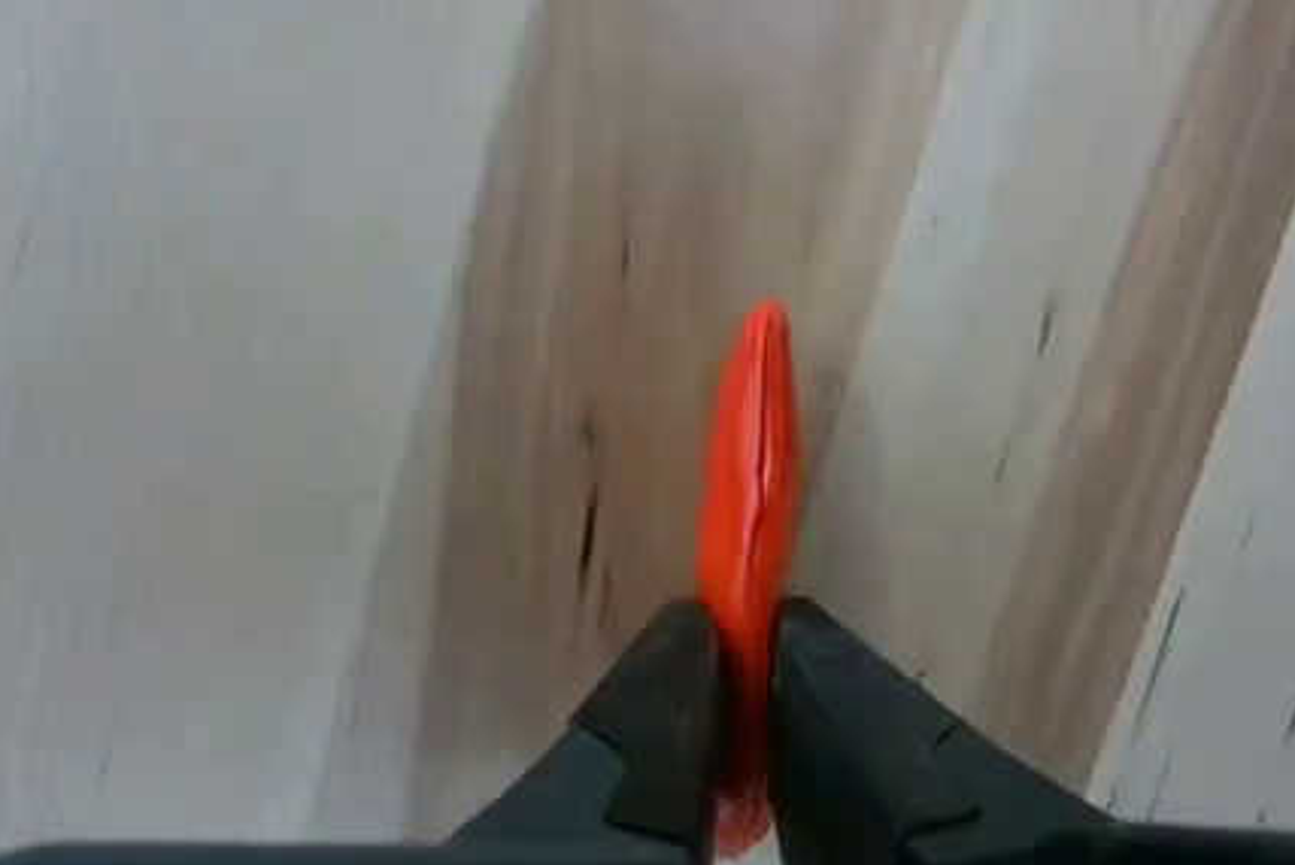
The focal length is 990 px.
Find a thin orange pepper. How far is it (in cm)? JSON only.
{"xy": [750, 505], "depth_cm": 9.9}
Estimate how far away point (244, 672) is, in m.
0.106
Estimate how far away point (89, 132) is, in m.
0.096
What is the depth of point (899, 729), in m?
0.073
